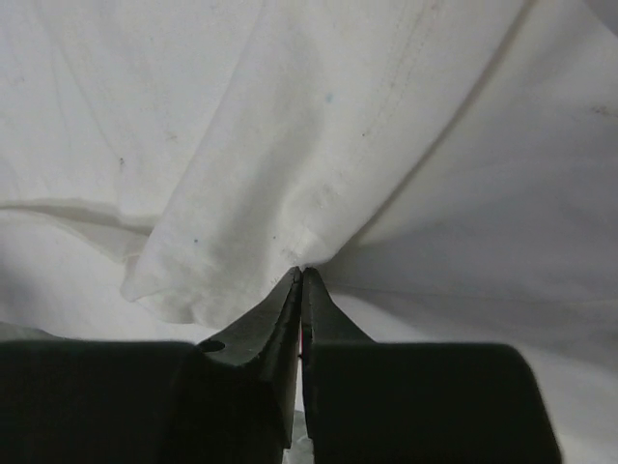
i need the depth for the surface at (597, 36)
No need to be exact.
It's 8 cm away.

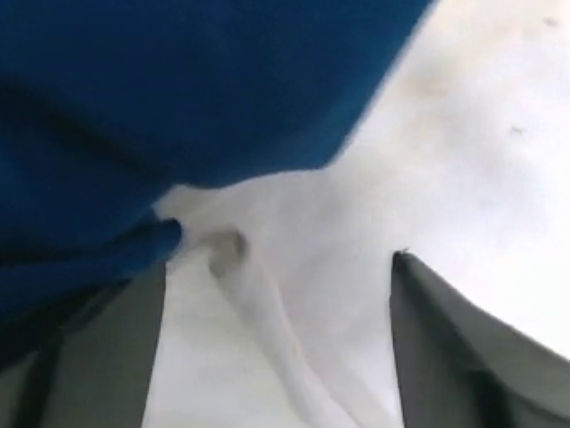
i need the depth for the surface at (469, 397)
No need to be exact.
It's 8 cm away.

